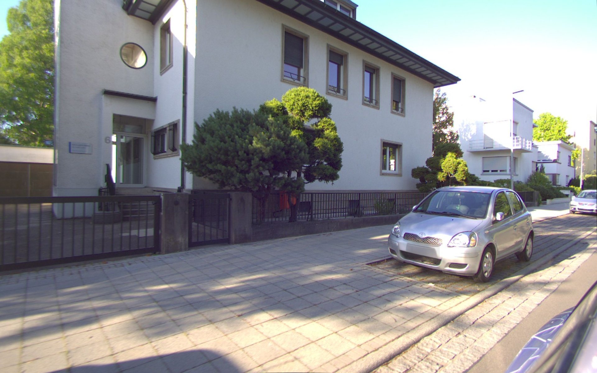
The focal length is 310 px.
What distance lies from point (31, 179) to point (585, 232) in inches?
1092

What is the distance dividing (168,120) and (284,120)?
199 inches

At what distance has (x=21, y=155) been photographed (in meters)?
18.9

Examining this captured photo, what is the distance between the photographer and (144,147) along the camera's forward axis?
13088 mm

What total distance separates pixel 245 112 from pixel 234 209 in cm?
269

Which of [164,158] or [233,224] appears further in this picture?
[164,158]

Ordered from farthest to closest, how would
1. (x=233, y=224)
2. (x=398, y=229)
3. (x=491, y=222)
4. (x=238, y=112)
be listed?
(x=238, y=112)
(x=233, y=224)
(x=398, y=229)
(x=491, y=222)

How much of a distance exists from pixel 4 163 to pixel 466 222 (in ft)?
79.5

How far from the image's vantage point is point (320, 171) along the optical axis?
8132 mm

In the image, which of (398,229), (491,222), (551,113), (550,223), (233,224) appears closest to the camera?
(491,222)

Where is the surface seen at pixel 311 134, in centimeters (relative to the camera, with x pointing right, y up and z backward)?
(59, 156, -1043)

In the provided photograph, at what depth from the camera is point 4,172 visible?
60.4 feet

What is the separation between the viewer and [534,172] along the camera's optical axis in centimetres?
3351

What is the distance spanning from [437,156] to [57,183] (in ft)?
53.3

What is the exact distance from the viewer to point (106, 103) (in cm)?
1122

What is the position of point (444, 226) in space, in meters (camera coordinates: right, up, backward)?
(2.47, -0.69, -5.09)

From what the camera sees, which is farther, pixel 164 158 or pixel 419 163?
pixel 419 163

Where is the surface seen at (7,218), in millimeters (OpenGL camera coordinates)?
(-9754, -1155, -10497)

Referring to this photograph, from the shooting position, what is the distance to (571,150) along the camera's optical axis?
47.0 meters

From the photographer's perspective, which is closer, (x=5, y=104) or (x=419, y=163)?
(x=419, y=163)

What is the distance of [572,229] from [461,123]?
77.8 ft

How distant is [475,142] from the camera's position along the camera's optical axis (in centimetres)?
3123

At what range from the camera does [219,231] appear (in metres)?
7.51
